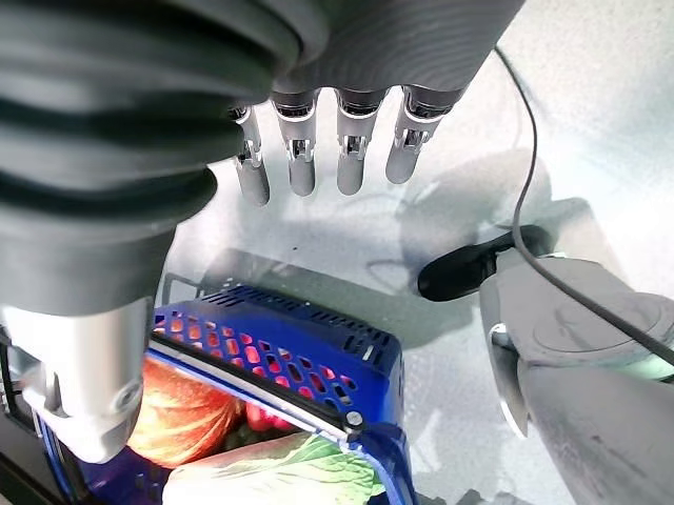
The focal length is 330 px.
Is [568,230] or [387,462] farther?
[568,230]

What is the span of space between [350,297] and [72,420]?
0.61 m

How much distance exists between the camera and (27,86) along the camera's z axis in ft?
0.13

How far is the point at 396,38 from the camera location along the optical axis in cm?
7.5

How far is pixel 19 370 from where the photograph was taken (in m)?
0.06

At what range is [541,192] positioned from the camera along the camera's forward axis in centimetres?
53.1

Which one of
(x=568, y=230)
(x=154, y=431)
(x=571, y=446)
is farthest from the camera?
(x=568, y=230)

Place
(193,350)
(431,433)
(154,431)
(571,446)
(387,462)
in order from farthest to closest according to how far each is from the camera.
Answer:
(431,433) > (154,431) > (193,350) > (387,462) > (571,446)

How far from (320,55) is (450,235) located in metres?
0.56

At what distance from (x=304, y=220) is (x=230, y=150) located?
0.61 m

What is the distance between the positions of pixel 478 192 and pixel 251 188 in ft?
1.58

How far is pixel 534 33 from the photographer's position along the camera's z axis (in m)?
0.49

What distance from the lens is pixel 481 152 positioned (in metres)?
0.55

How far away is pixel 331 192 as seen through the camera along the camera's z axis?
639 millimetres

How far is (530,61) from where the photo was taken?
0.50m

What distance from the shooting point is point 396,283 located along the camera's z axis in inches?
24.97

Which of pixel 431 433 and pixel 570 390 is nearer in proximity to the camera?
pixel 570 390

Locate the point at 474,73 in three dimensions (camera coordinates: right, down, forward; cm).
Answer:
(4.3, -5.5, 9.6)

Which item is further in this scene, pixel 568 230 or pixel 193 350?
pixel 568 230

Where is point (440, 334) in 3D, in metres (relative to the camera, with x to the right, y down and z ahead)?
(0.221, 0.123, 0.627)

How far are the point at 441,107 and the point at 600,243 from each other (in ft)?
1.79

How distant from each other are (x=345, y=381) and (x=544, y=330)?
8.06 inches

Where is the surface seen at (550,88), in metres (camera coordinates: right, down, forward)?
(0.339, -0.266, 0.502)
